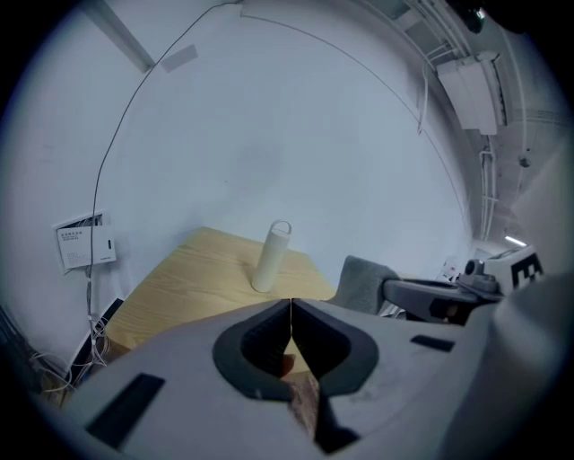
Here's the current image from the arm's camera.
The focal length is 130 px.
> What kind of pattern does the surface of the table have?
Light wood grain
> How far away does pixel (410, 226) sit from the point where this was shot? Answer in a sentence.
From the viewpoint of this photo, pixel (410, 226) is 102.5 cm away.
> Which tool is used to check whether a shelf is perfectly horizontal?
A spirit level
> how far between the spot at pixel (362, 282) and pixel (320, 244)
Answer in a sentence.
The real-world distance between the spot at pixel (362, 282) and pixel (320, 244) is approximately 67.0 cm.
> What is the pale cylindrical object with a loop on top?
It is a bottle with a carrying loop on its lid.
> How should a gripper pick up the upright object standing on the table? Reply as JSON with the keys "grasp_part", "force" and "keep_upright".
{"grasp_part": "middle of the cylindrical body", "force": "gentle but firm", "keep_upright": true}
